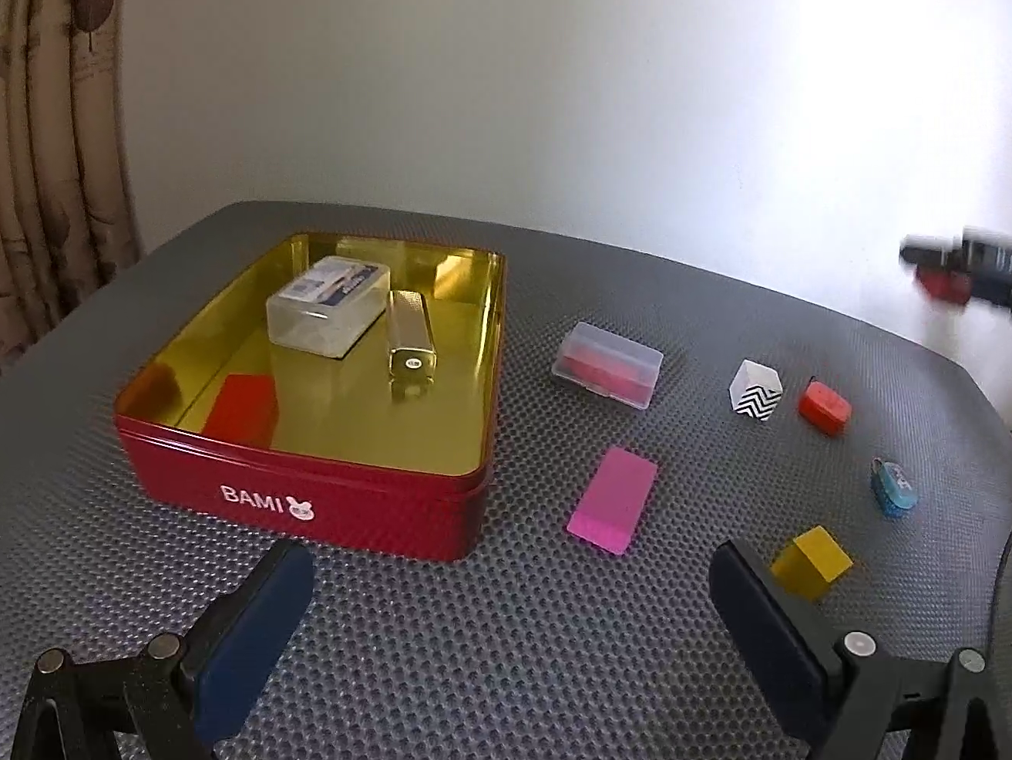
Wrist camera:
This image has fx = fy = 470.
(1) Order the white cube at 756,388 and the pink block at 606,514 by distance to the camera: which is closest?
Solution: The pink block is in front.
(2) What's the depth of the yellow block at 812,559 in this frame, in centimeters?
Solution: Around 18.9 centimeters.
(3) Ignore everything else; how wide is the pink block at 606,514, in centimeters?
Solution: It's about 3.0 centimeters across.
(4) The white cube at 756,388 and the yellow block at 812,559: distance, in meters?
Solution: That's roughly 0.152 meters.
